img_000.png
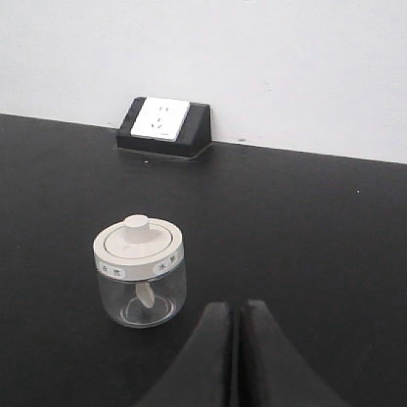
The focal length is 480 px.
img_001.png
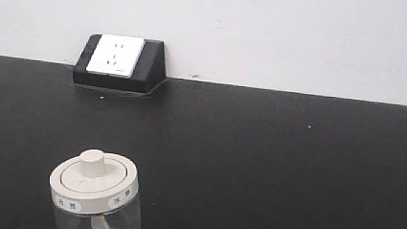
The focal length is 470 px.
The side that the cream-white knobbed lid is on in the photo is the left.
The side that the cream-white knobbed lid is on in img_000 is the left.
